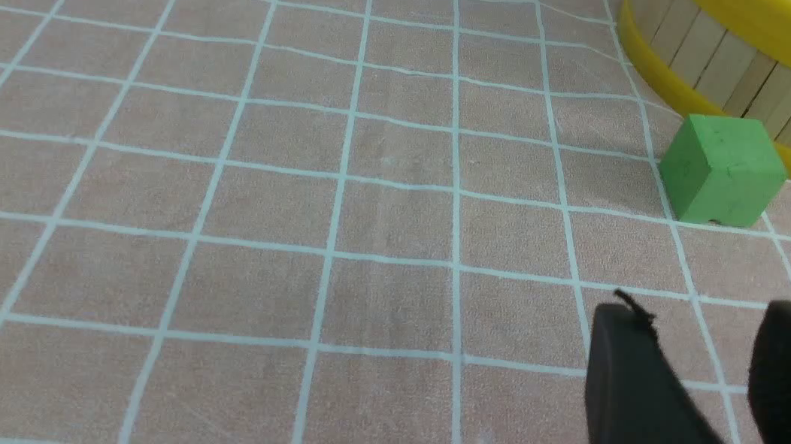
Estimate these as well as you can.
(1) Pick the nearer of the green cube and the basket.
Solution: The green cube.
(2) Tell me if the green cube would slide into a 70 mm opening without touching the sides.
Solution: Yes.
